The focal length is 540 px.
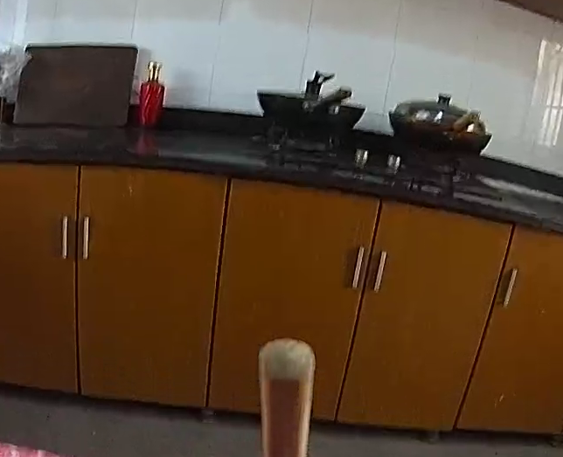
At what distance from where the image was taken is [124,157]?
52.09 inches

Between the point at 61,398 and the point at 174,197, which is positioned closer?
the point at 174,197

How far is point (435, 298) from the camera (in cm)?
143.4

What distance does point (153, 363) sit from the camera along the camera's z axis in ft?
4.786

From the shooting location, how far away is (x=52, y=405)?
4.849 ft

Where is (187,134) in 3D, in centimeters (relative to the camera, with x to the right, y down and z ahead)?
(-30.1, -31.5, 172.5)

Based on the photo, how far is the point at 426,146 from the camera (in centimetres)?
157.6

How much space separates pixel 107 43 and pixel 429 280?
1350mm

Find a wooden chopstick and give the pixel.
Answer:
(286, 432)

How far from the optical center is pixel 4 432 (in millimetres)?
1309

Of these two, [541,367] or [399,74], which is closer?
[541,367]

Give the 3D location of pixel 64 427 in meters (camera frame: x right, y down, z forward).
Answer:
(-0.636, 0.550, 1.387)

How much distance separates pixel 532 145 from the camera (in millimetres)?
1913

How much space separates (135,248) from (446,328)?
0.880 meters

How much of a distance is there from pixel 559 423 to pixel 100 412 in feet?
4.954

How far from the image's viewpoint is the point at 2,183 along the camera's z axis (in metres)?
1.308

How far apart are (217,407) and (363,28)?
1.366m

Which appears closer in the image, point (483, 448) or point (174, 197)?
point (174, 197)
